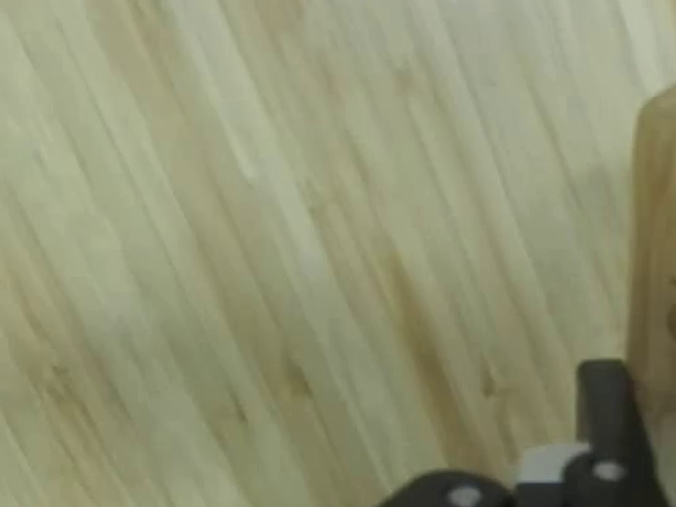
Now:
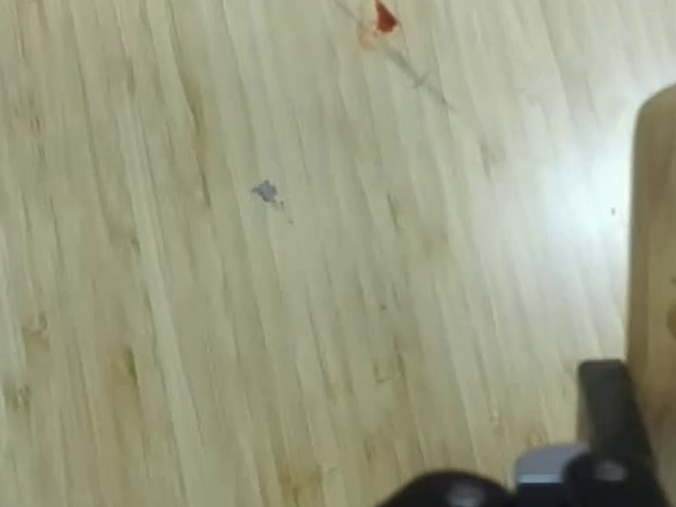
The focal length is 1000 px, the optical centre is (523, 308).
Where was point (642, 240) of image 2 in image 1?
moved
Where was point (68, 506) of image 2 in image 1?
out of view
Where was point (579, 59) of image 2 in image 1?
out of view
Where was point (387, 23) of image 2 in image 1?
out of view
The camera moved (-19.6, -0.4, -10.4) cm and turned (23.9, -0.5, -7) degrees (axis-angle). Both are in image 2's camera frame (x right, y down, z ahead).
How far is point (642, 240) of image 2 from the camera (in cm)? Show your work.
In image 1: it moved, so can't triangulate
Estimated depth: about 15.8 cm
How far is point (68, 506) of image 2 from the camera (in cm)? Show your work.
In image 1: out of view, so can't triangulate
Estimated depth: about 29.8 cm
